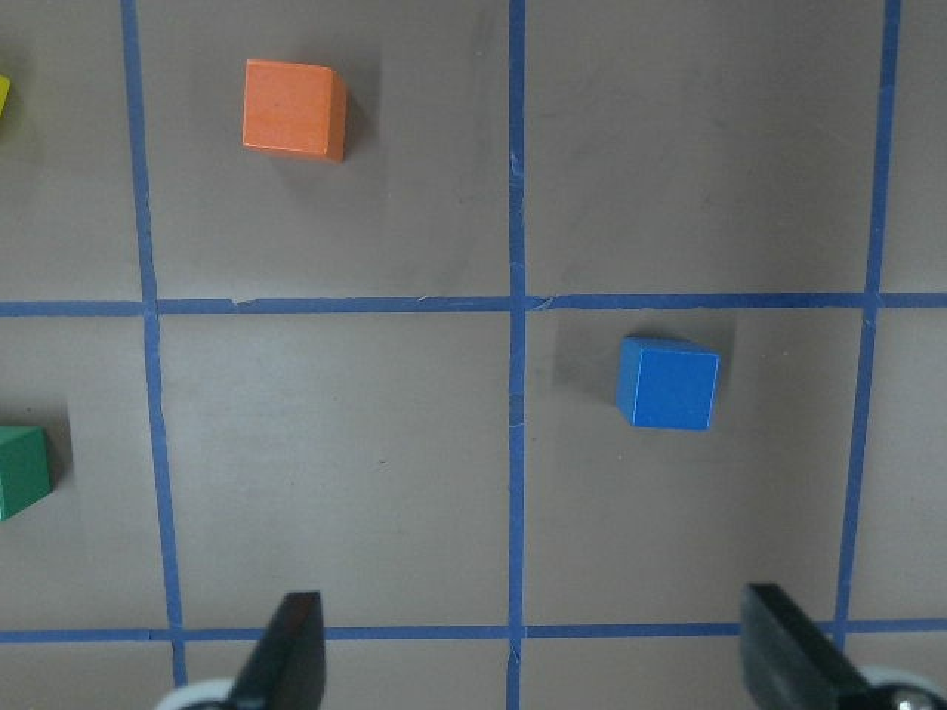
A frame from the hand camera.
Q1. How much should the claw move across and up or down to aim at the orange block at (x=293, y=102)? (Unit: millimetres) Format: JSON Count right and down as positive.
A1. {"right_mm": -117, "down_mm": -180}

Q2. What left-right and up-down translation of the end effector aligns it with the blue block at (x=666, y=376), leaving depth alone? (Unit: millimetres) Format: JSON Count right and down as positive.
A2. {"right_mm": 104, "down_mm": -21}

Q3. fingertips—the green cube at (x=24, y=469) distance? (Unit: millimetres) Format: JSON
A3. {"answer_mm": 426}

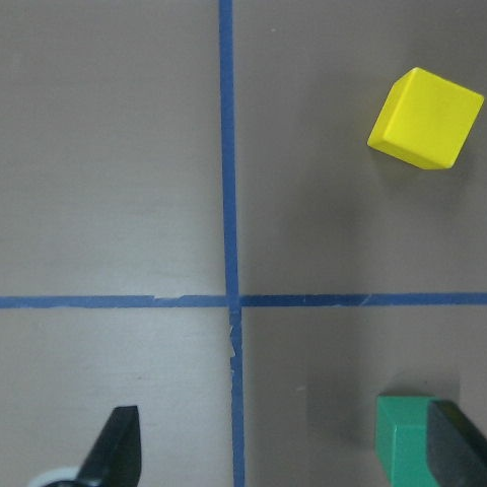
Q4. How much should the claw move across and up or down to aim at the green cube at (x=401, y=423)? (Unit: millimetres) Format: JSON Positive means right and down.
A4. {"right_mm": 101, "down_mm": 89}

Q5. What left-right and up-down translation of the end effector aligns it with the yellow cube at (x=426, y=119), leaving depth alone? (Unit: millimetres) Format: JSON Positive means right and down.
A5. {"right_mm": 104, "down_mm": -122}

